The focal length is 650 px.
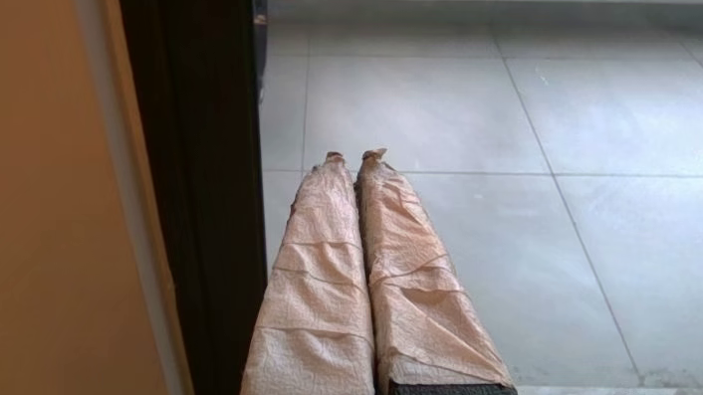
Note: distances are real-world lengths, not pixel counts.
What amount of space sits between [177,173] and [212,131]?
0.05 meters

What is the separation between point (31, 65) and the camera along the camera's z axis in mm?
384

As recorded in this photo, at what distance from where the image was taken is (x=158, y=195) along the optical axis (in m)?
0.57

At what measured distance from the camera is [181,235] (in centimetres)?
60.1

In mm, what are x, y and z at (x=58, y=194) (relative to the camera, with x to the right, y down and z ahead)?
(-208, -2, 441)

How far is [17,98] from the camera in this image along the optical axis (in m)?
0.39

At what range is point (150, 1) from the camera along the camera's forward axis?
1.522 feet

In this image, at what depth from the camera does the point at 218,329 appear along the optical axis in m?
0.70

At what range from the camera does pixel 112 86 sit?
1.495 ft

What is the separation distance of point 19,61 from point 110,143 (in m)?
0.08

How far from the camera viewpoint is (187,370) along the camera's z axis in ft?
2.33

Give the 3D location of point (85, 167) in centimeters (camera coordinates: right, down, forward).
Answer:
(-18.5, -2.1, 43.5)

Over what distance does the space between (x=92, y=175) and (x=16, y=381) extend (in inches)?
8.87

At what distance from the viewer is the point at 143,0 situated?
46.1cm

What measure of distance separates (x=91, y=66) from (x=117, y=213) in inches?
4.51

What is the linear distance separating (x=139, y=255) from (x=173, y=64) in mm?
156

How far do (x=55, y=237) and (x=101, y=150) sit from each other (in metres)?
0.08

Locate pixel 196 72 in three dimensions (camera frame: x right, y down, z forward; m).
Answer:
(-0.126, -0.102, 0.517)
